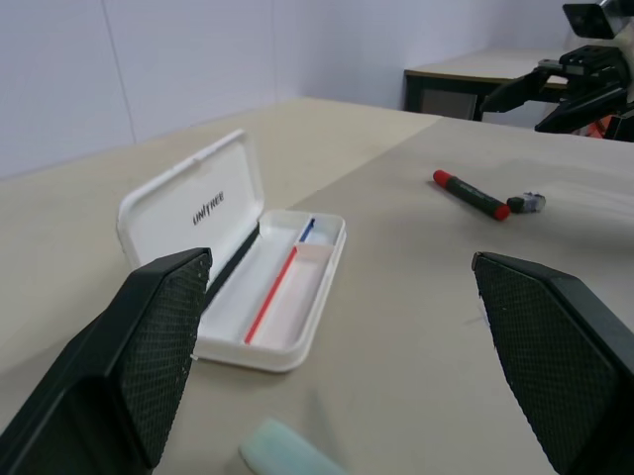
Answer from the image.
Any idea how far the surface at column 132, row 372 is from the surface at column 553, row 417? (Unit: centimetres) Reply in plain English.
The distance from the surface at column 132, row 372 to the surface at column 553, row 417 is 7.3 cm.
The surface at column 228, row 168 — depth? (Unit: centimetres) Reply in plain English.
From where the picture was taken, the surface at column 228, row 168 is about 31.0 cm away.
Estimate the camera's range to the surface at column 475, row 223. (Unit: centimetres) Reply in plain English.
The surface at column 475, row 223 appears at a camera distance of 42.2 cm.
